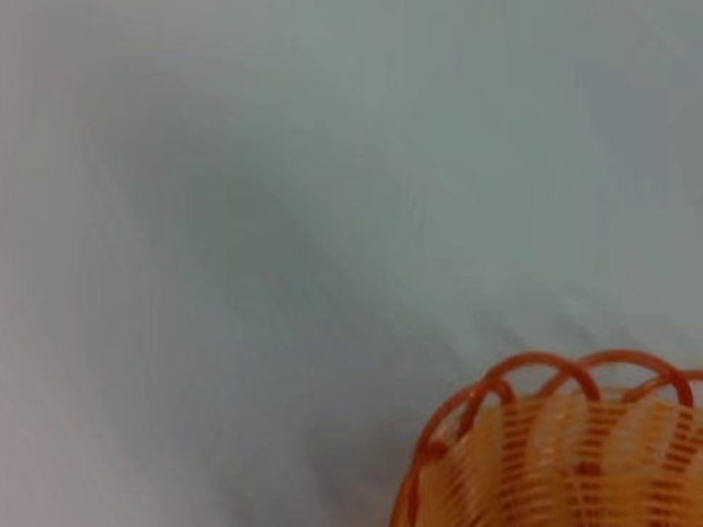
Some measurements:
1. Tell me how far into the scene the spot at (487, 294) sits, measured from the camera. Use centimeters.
That's 30.6 cm.
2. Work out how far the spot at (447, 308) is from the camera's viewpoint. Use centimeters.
Looks like 29.8 cm.
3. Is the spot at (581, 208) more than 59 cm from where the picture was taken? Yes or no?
no
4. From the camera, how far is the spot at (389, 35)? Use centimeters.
That's 35.5 cm.
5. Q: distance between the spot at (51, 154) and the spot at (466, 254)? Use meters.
Best guess: 0.144 m.
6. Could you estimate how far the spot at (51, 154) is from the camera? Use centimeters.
The camera is 28.1 cm from the spot at (51, 154).
